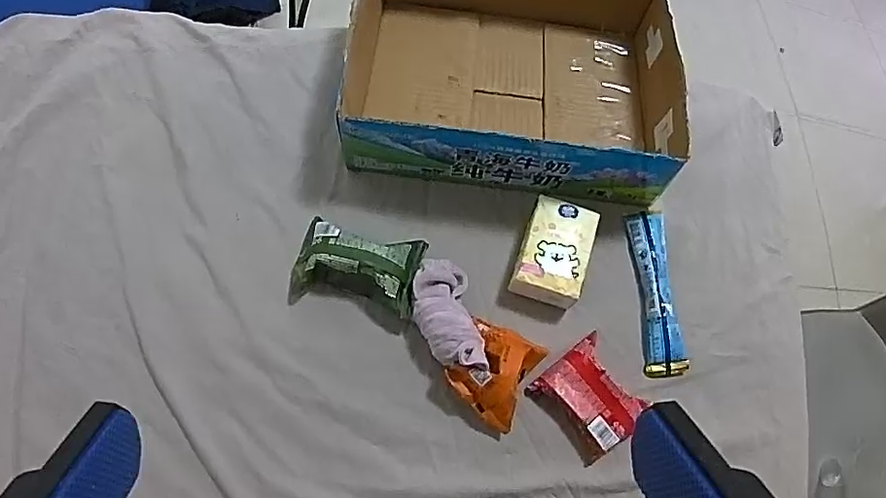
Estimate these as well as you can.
In the frame, the green packet located at (357, 263) relative to the orange packet located at (493, 373) is on the left.
The blue tube packet located at (655, 295), compared to the orange packet located at (493, 373), appears on the right side in the image.
The side of the image the lilac sock must move toward to reach the red packet located at (587, 397) is the right.
